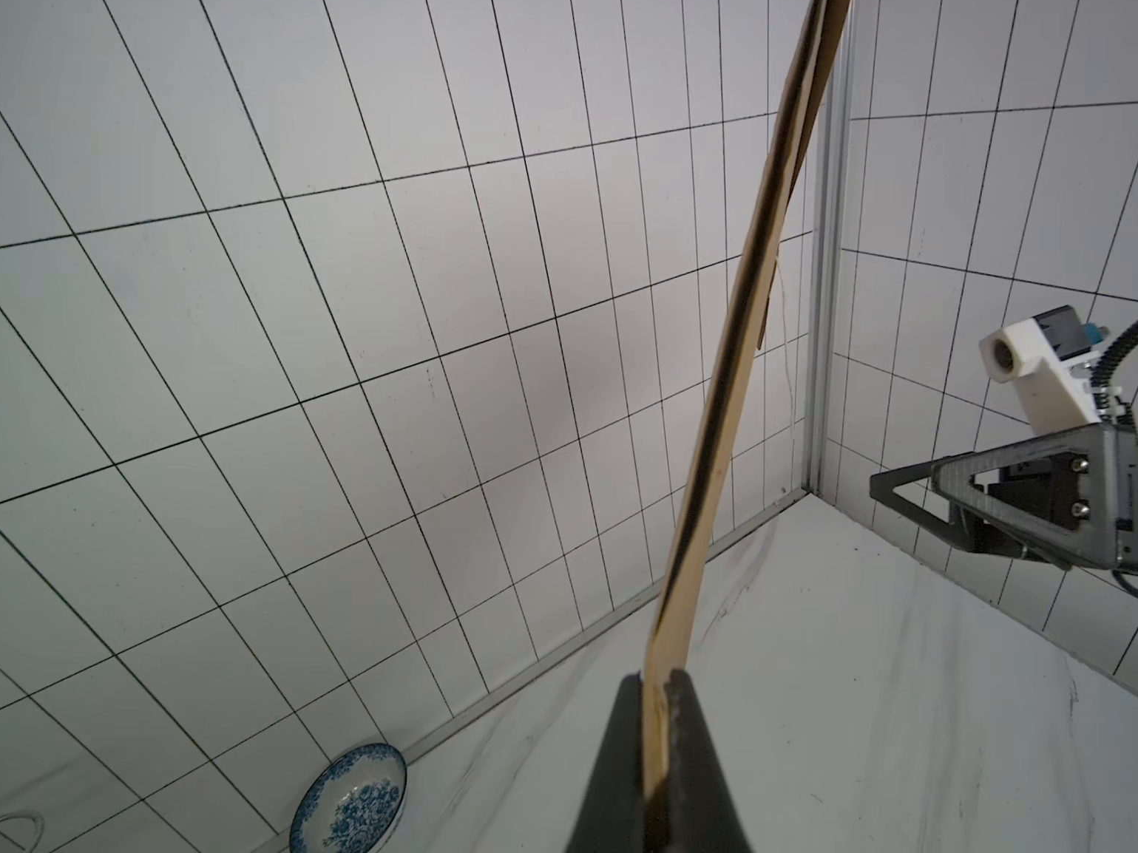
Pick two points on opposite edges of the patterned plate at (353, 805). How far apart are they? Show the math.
Real size ≈ 10.7 cm
Opposite edges: (304, 797), (404, 797)
Size in the image = 404 − 304 = 100 px
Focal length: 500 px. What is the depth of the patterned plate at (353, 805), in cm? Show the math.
Distance from the camera = focal length × real size ÷ size in the image = 500 × 10.7 ÷ 100 = 53.5 cm
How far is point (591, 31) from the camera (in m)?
0.49
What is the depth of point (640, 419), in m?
0.70
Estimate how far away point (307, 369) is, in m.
0.45
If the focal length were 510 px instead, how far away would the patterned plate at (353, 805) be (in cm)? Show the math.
Distance from the camera = focal length × real size ÷ size in the image = 510 × 10.7 ÷ 100 = 54.6 cm
